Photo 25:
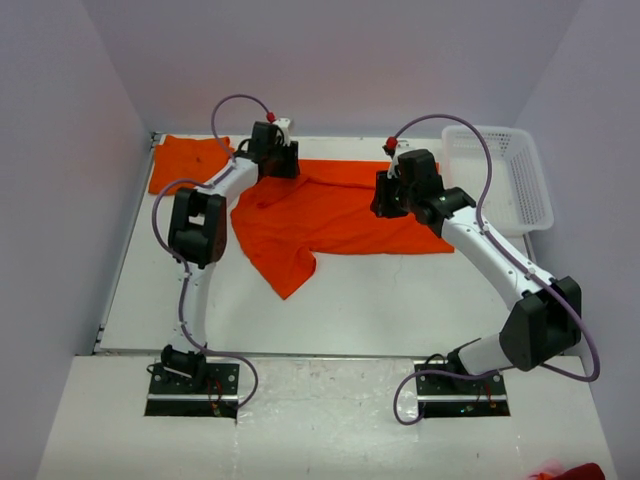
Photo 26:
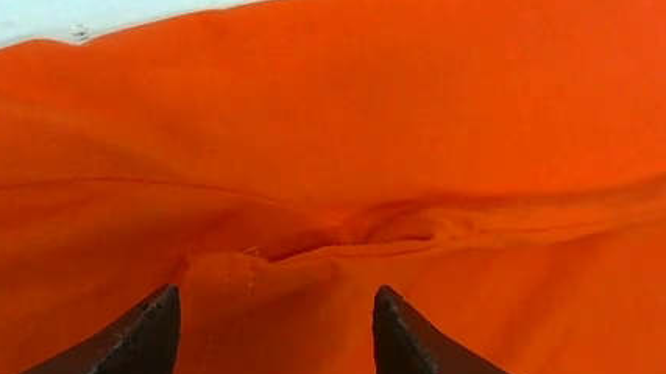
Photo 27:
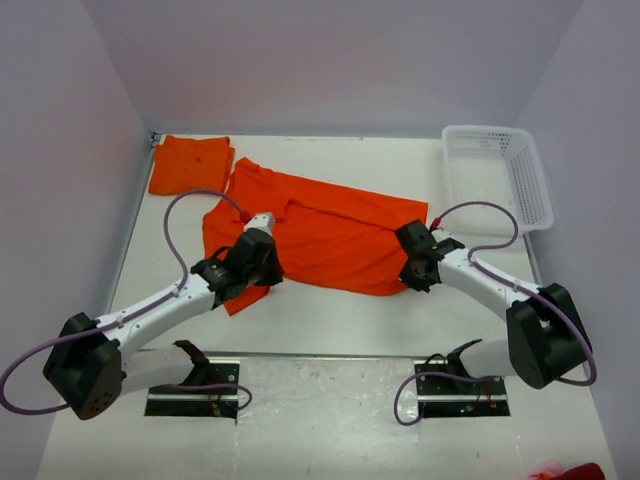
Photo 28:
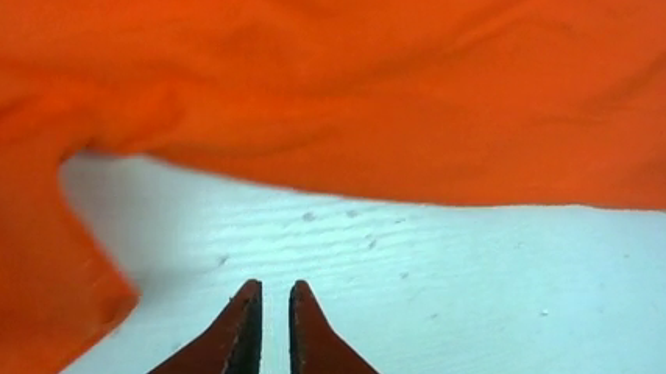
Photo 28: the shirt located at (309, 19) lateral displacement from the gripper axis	right 1.1 cm
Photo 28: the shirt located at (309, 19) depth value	21.6 cm
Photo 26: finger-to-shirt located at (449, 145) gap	9.1 cm
